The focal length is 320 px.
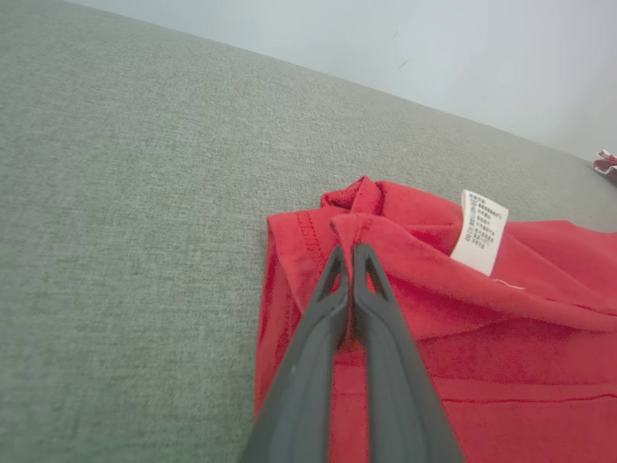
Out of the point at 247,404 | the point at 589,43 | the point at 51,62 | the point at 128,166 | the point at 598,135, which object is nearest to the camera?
the point at 247,404

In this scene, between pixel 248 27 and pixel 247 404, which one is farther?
pixel 248 27

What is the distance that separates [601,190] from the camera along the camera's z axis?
0.370 m

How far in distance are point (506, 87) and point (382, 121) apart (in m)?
0.449

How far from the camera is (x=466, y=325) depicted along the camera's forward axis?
13.7cm

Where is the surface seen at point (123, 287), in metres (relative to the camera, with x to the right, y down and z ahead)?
(-0.070, 0.021, 0.124)

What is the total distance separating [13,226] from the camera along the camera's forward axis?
0.128 meters

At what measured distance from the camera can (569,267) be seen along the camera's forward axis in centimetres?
18.7

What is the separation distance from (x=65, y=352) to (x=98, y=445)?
0.105ft

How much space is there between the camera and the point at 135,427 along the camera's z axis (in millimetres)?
100

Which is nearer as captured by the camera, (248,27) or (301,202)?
(301,202)

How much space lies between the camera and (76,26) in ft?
0.838

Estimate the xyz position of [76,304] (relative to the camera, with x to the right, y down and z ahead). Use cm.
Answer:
(-8.2, 2.6, 11.6)

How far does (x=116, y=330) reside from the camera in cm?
11.5

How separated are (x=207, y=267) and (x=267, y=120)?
128 millimetres

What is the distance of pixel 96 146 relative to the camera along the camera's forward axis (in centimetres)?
16.5

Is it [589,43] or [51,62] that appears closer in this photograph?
[51,62]

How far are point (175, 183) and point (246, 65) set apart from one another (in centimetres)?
18.0

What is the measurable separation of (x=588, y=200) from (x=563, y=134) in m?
0.455

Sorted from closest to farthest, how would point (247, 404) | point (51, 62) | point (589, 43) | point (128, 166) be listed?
point (247, 404) → point (128, 166) → point (51, 62) → point (589, 43)

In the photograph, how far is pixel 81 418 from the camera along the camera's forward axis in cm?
9.8

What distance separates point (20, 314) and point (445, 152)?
0.301 m

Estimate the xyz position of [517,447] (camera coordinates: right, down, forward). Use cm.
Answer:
(9.0, 9.4, 11.7)
